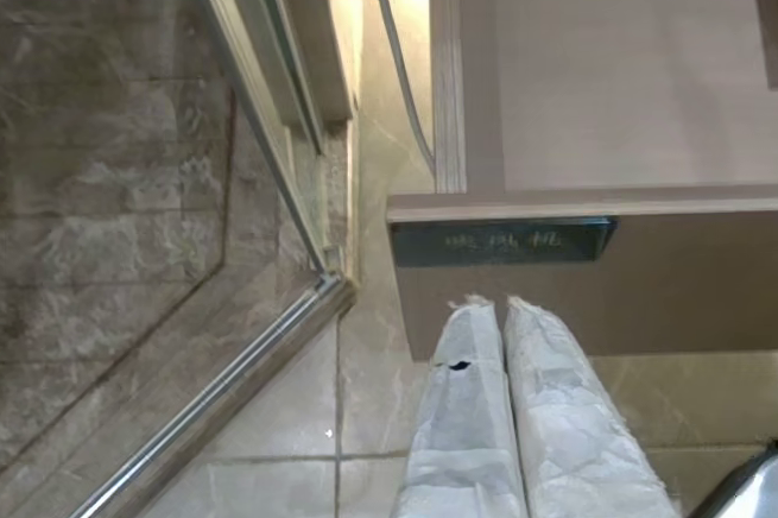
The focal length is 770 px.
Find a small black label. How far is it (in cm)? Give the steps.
Position in the image: (512, 241)
Opposite edges: (392, 245), (608, 239)
Apparent size = √((608 - 392)² + (245 - 239)²) = 216 px
Physical size ≈ 9.2 cm
Depth = focal length × physical size / apparent size = 770 × 9.2 / 216 = 32.8 cm
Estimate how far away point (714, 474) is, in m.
0.713
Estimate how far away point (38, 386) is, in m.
0.723
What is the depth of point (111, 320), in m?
0.741
